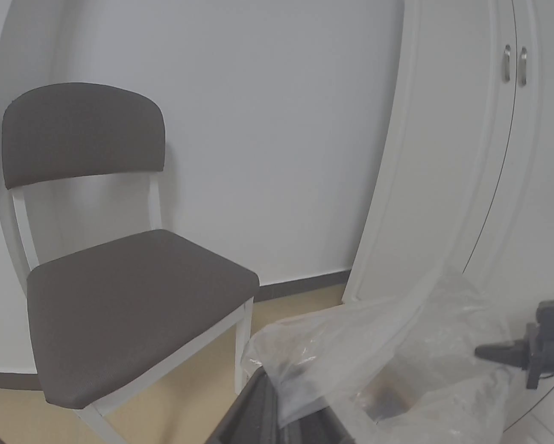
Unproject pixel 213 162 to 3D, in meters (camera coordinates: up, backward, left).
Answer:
(0.198, -0.703, 0.205)

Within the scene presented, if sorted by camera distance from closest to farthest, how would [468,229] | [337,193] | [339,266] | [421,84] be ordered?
[468,229] < [421,84] < [337,193] < [339,266]

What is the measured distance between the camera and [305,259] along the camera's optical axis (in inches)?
40.59

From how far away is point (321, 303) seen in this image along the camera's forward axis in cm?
102.5

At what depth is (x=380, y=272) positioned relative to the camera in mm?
750

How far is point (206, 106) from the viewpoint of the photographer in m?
0.633

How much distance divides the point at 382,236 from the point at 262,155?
20.10 inches

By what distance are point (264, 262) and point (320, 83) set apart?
0.747m

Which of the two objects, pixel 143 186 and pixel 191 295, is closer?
pixel 191 295

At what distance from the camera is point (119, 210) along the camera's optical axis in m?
0.605

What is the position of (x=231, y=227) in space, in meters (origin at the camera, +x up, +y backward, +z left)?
(-0.019, -0.808, 0.169)

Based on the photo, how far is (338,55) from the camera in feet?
2.451

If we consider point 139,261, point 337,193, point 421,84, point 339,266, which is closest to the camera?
point 139,261

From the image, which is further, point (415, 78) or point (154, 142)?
point (415, 78)

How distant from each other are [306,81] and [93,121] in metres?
0.680

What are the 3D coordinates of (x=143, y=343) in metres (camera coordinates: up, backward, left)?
(-0.147, -0.224, 0.169)

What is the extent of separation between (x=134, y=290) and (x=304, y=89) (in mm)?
806

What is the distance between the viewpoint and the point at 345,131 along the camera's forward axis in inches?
34.89

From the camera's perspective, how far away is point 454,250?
514mm

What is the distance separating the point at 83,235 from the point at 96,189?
0.517ft

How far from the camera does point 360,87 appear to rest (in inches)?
33.09

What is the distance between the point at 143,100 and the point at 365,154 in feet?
2.931

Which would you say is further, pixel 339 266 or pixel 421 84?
pixel 339 266
